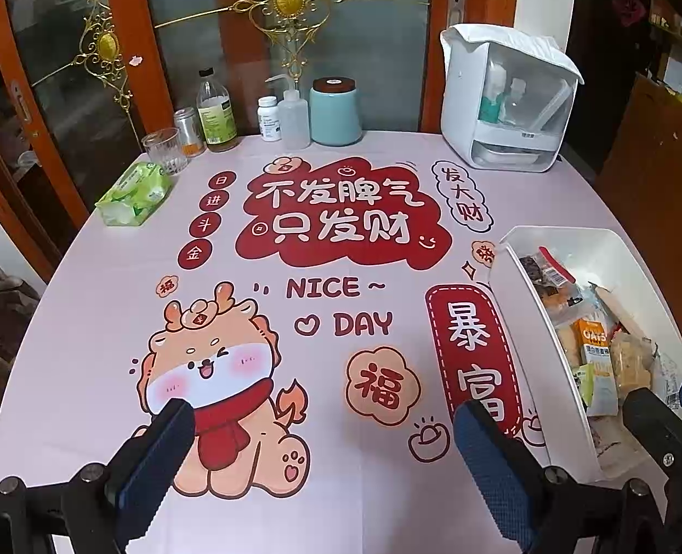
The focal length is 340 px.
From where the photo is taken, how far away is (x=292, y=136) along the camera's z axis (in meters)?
0.653

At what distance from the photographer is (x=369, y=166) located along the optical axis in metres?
0.623

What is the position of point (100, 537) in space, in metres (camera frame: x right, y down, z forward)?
(-0.049, 0.052, 0.040)

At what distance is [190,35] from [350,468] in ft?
2.753

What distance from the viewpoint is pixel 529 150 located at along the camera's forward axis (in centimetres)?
59.2

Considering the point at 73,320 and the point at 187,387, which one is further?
the point at 73,320

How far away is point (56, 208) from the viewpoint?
0.890 m

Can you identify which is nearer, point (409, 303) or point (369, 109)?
point (409, 303)

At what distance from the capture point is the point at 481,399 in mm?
327

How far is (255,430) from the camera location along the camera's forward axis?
30.5 centimetres

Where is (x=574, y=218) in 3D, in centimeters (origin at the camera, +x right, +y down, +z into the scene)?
(46.6, -12.8, 55.0)

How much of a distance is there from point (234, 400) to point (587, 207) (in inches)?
29.64

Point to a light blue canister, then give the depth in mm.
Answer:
(335, 112), 618 mm

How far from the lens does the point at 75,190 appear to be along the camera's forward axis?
814 mm

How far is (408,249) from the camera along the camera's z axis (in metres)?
0.474

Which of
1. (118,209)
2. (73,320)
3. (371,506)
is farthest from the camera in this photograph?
(118,209)

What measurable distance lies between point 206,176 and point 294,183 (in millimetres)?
189

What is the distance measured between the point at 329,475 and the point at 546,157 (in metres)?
0.741
